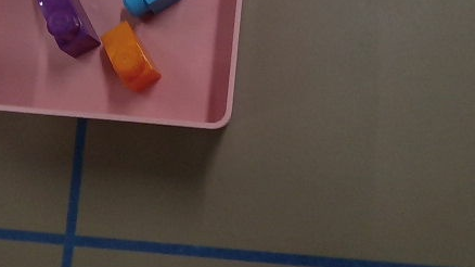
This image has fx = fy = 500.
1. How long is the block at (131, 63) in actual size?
64 mm, roughly.
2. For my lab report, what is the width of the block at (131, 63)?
32 mm wide.
